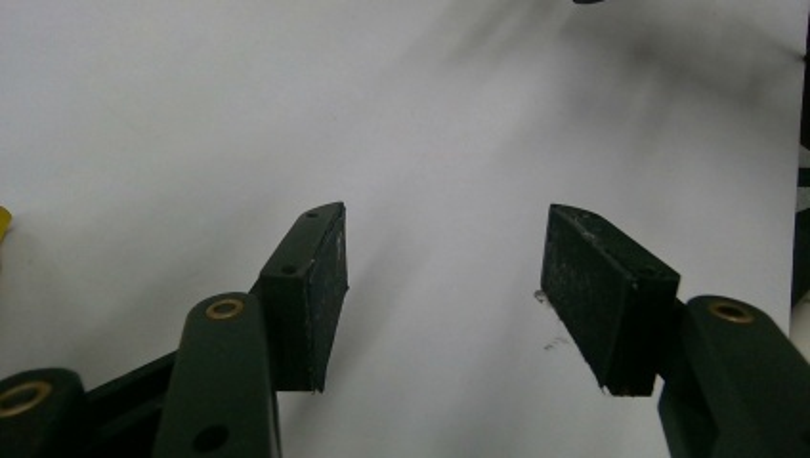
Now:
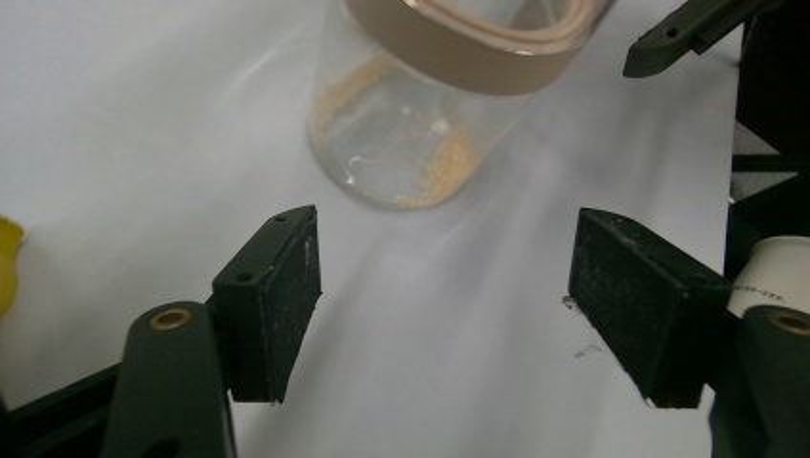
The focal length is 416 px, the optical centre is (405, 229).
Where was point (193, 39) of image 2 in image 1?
[207, 22]
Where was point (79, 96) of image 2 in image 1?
[84, 78]
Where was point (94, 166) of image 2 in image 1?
[94, 151]
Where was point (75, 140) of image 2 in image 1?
[77, 123]
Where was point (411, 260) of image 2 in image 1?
[430, 262]
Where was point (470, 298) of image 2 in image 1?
[495, 307]
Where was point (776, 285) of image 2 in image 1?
out of view
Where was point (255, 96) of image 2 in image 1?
[268, 82]
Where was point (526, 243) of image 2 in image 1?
hidden
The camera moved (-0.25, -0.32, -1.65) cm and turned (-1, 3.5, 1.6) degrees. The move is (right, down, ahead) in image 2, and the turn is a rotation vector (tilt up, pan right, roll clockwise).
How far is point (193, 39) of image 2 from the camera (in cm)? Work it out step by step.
Match in image 1: (207, 22)
Lens distortion: small
Without the rotation = (207, 22) rotated by (1, -3.5, -1.6) degrees = (167, 12)
Parallax in y = 12 - 39 = -27 px
Pixels from centre = 12 - 229 = -217 px
Depth = (focal length · move down - pixels from centre · move ahead) / parallax = (416 · (-0.32) - (-217) · (-1.65)) / (-27) = (-133.12 - 358.05) / (-27) = -491.17 / (-27) = 18.2 cm
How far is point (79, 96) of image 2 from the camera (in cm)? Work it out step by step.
Match in image 1: (84, 78)
Lens distortion: small
Without the rotation = (84, 78) rotated by (1, -3.5, -1.6) degrees = (35, 72)
Parallax in x = 35 - 79 = -44 px
Pixels from centre = 35 - 405 = -370 px
Depth = (focal length · move right - pixels from centre · move ahead) / parallax = (416 · (-0.25) - (-370) · (-1.65)) / (-44) = (-104 - 610.5) / (-44) = -714.5 / (-44) = 16.2 cm
